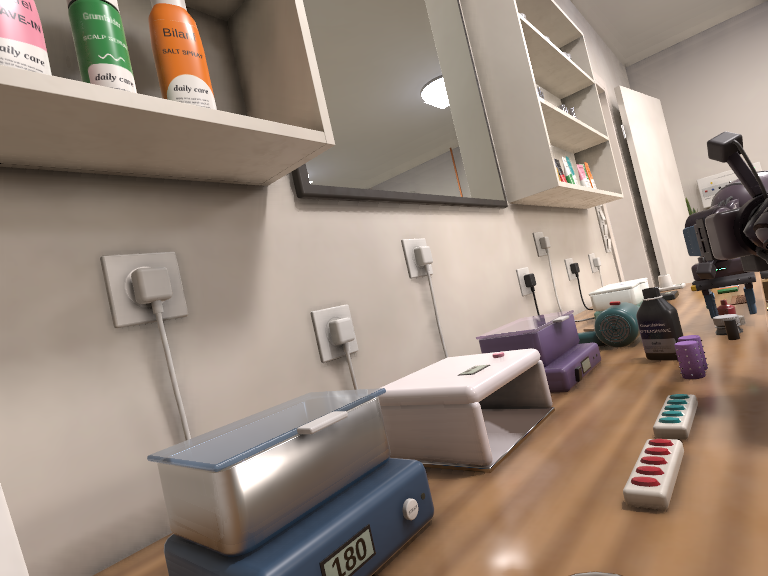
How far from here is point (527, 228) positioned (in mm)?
1454

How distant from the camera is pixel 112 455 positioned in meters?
0.468

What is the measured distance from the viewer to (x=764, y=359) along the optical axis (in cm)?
62.8

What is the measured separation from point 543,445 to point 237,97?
0.645 metres

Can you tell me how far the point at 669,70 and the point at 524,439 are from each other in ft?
14.054

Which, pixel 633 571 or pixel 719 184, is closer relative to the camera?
pixel 633 571

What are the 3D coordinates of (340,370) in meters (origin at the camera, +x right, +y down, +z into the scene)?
(-0.072, 0.137, 0.729)

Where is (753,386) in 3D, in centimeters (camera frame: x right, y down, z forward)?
(45.2, 12.0, 53.6)

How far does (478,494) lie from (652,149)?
3330mm

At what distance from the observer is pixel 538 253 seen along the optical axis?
147.3 centimetres

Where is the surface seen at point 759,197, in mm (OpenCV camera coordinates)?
(398, -96, 464)

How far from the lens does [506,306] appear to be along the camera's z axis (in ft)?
4.033

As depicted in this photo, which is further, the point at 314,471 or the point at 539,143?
the point at 539,143

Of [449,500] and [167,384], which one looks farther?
[167,384]

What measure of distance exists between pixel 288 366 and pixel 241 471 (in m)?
0.362

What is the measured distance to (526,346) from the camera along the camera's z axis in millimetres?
712

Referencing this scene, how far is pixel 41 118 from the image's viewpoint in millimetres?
379

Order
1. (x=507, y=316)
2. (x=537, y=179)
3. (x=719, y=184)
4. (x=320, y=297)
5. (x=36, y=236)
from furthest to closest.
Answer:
1. (x=719, y=184)
2. (x=537, y=179)
3. (x=507, y=316)
4. (x=320, y=297)
5. (x=36, y=236)

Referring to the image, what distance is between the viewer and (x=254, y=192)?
669 mm

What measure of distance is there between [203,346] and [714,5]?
13.688ft

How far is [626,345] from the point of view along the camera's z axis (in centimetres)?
90.5

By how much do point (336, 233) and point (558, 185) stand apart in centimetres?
79.5

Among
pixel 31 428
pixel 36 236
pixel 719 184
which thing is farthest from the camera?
pixel 719 184
